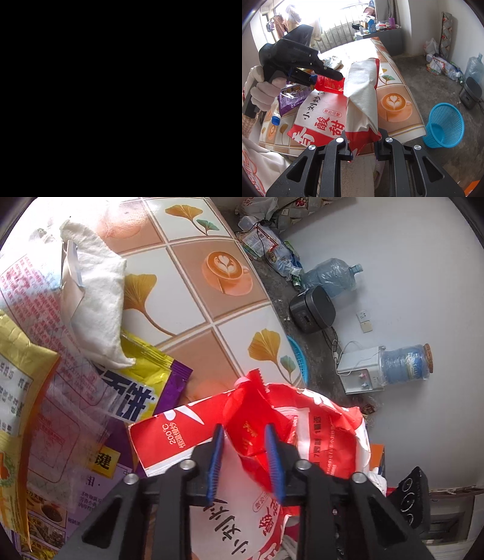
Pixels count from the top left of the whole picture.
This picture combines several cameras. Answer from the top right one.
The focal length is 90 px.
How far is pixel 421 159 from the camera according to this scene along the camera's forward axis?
4.8 cm

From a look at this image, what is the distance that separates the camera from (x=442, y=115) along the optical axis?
43.3 centimetres

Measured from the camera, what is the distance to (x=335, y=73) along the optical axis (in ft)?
0.498

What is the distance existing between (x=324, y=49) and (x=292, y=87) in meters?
2.387

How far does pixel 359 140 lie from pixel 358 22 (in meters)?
2.505

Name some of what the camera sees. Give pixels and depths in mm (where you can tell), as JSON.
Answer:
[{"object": "bench", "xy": [395, 85], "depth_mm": 197}, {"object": "concrete floor", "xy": [431, 94], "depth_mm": 695}, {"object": "large red-and-white paper snack bag", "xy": [322, 118], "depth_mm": 116}, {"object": "blue plastic mesh basket", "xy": [444, 125]}]

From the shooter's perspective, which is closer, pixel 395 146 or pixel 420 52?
pixel 395 146

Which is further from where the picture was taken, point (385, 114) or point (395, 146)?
point (385, 114)

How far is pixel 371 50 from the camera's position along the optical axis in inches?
13.44

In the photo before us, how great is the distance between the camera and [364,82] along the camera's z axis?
0.241ft

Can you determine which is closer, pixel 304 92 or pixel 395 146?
pixel 395 146

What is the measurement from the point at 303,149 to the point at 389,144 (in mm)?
175

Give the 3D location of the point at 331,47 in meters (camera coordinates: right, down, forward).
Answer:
(-0.908, -1.370, 2.051)

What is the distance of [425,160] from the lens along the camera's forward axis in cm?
4.9

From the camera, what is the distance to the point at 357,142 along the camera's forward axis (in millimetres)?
65

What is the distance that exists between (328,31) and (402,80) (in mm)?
2412

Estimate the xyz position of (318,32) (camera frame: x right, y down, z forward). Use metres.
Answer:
(-1.117, -1.592, 1.549)

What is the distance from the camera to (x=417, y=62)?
1.016 m
